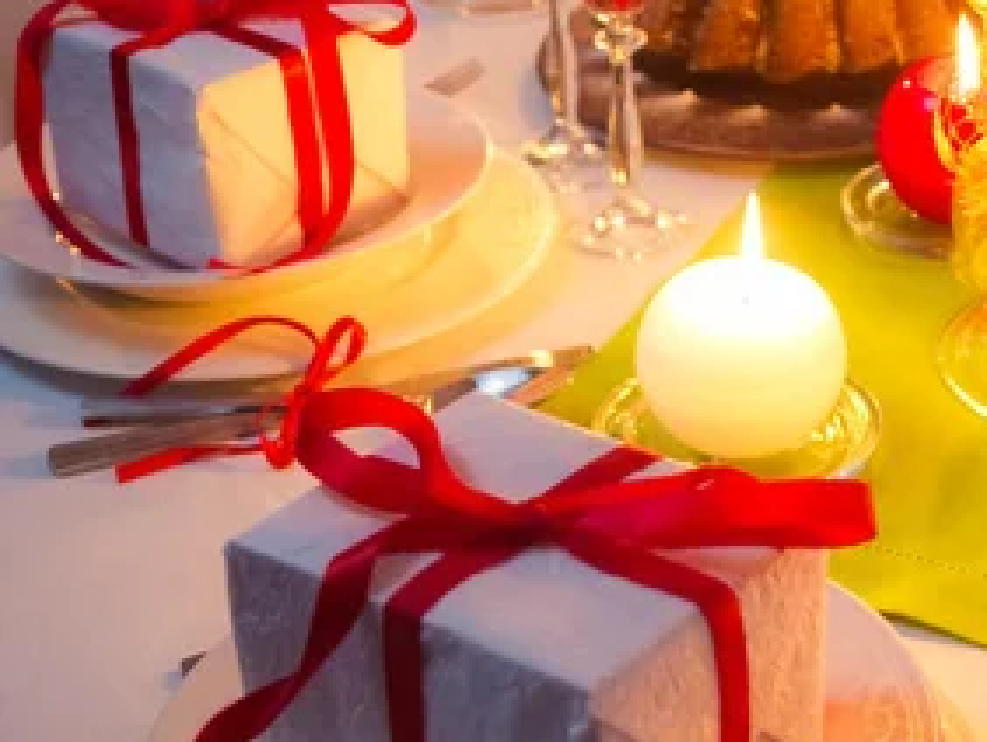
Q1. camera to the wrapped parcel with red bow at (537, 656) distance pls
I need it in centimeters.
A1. 82.0

